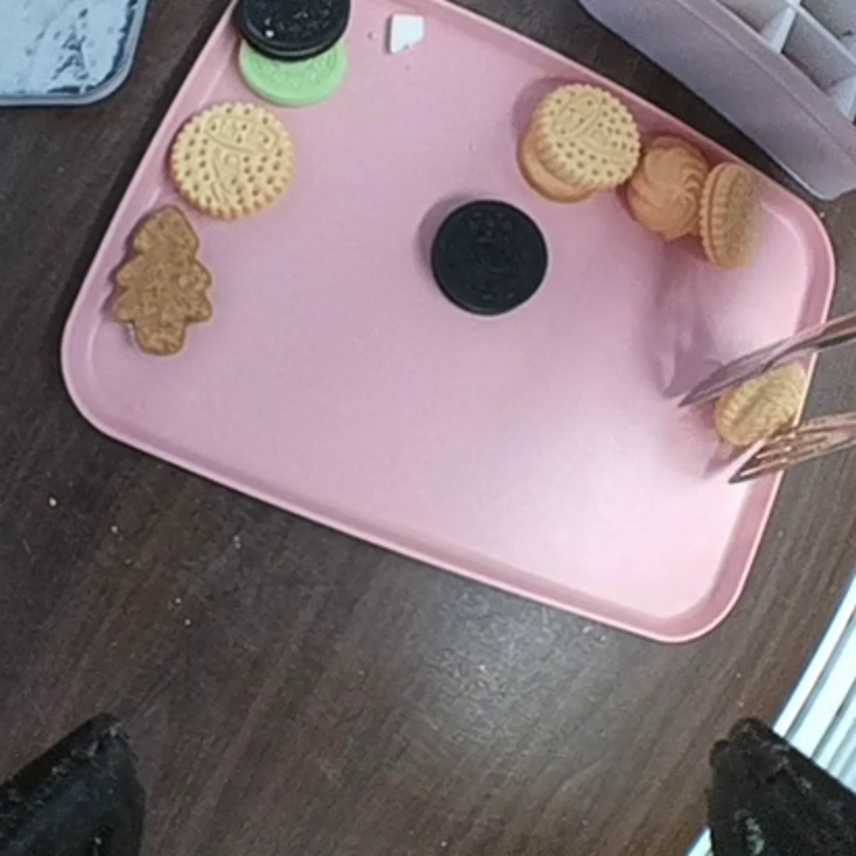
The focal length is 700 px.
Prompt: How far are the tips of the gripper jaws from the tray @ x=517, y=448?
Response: 195 millimeters

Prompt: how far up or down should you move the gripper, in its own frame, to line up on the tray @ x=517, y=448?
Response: 44 millimeters down

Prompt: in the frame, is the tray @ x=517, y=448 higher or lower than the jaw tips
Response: higher

